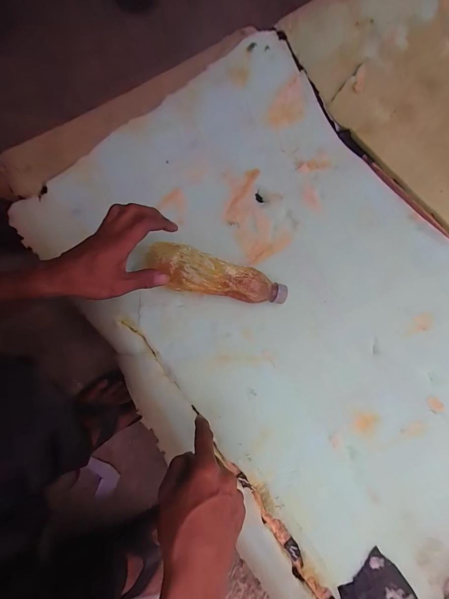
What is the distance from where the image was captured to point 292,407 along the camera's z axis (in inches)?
16.71

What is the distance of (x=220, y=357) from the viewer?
441mm

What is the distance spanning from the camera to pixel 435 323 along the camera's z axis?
1.512 ft

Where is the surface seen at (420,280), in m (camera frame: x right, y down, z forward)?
(0.339, -0.034, 0.479)

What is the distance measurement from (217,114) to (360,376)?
1.701 ft

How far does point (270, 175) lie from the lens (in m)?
0.521

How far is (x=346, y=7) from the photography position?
0.612 m

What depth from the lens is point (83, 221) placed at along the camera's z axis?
0.478m

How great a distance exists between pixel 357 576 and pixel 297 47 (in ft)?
3.159

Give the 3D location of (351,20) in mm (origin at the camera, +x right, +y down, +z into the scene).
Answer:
(285, -627, 621)

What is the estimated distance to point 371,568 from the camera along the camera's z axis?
1.225 ft

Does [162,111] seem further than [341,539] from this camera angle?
Yes

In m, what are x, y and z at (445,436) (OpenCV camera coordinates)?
(0.334, 0.206, 0.418)

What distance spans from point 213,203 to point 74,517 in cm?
62.3

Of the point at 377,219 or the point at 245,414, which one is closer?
the point at 245,414

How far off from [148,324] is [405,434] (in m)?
0.428

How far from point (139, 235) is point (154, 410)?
273 mm

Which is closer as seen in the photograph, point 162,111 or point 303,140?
point 162,111

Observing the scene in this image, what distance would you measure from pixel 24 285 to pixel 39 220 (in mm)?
220

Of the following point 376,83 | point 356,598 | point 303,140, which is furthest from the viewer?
point 376,83

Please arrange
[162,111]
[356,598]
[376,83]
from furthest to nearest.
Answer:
[376,83], [162,111], [356,598]

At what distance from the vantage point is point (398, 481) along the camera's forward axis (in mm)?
400

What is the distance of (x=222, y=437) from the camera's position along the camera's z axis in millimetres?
413
